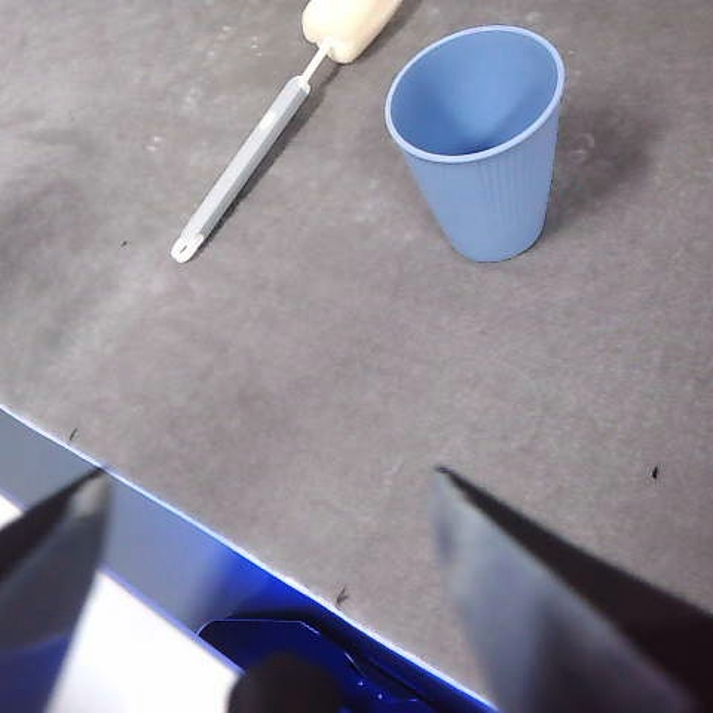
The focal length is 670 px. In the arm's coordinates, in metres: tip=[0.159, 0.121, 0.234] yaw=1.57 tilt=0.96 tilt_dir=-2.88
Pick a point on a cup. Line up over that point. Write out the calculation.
Cup: pixel (474, 103)
Spot straight below the gripper: (433, 647)
Error right in the picture ≈ 0.064 m
Error up in the picture ≈ 0.262 m
Picture right, in the arm's axes = (cos(yaw), sin(yaw)) = (cos(1.57), sin(1.57)) = (0.001, 1.000)
Picture up, in the arm's axes = (-sin(yaw), cos(yaw)) = (-1.000, 0.001)
Move = error right × picture right + error up × picture up = 0.064 × (0.001, 1.000) + 0.262 × (-1.000, 0.001) = (-0.262, 0.064) m
New position = tip + move = (0.159, 0.121) + (-0.262, 0.064) = (-0.103, 0.185) m
Distance to move = √((-0.262)² + 0.064²) = 0.270 m
Lined up already (within 0.02 m)? 0.270 ≥ 0.02, so no
